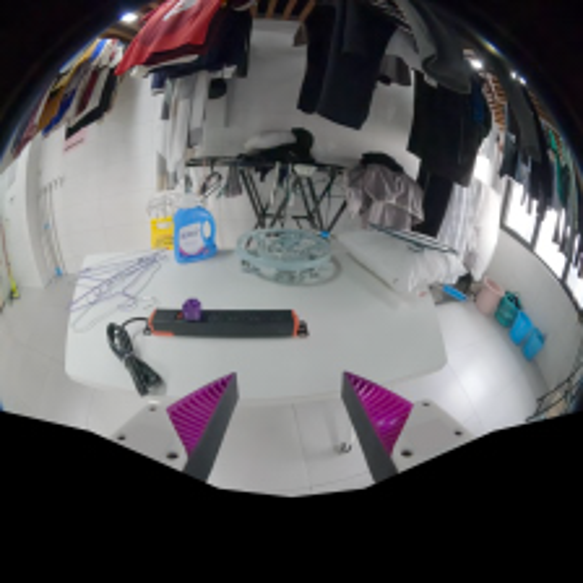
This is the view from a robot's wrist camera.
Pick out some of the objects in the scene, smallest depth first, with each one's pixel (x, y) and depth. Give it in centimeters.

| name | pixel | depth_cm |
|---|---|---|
| purple plug | [191, 308] | 41.7 |
| black power strip | [212, 324] | 43.8 |
| white plastic bag | [409, 271] | 61.9 |
| blue detergent bottle | [193, 225] | 66.4 |
| black pants | [435, 188] | 124.4 |
| yellow box | [162, 230] | 146.2 |
| black drying rack | [266, 214] | 173.9 |

